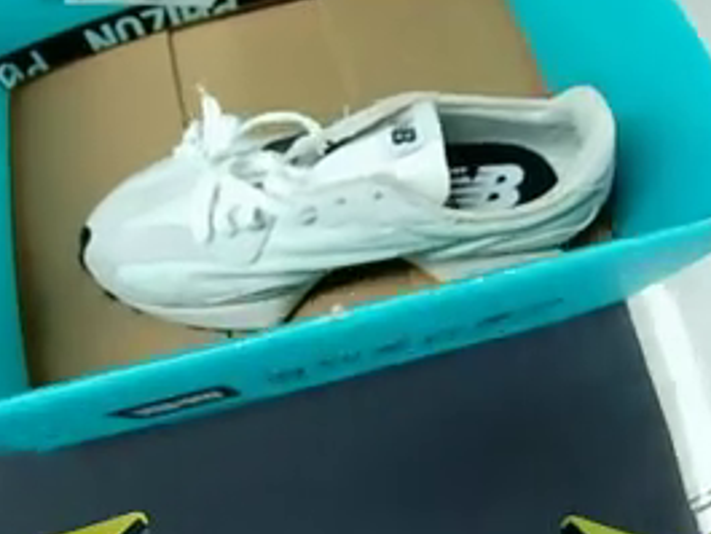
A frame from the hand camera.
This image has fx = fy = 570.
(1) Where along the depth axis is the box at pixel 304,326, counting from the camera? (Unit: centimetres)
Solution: 17.5
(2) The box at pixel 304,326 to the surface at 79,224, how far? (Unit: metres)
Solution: 0.245
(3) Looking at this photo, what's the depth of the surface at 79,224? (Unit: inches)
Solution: 13.7
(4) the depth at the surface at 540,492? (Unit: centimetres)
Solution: 30.5
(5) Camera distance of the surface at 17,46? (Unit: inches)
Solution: 13.5
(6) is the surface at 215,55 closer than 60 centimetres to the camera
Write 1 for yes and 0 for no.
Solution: 1
